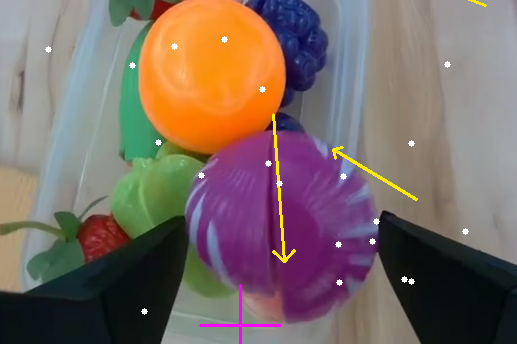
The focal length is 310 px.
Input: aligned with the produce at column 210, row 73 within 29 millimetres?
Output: No
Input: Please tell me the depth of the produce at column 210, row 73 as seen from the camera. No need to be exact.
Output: 92 millimetres
